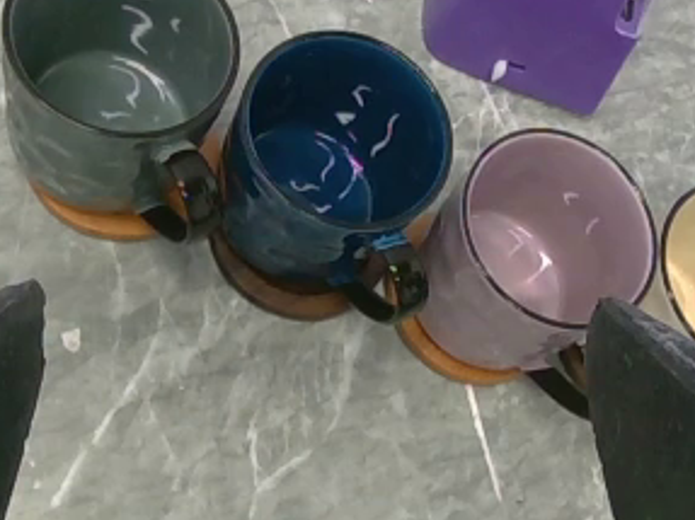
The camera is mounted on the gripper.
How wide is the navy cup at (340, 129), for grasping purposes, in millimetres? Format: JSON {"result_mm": 88}
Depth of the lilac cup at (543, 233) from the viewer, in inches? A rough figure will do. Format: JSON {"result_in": 18}
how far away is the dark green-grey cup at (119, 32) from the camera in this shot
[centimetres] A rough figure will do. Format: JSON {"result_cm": 42}
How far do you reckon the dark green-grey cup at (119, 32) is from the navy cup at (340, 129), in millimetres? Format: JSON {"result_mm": 107}
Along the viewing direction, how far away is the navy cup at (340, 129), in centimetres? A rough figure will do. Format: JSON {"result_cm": 44}
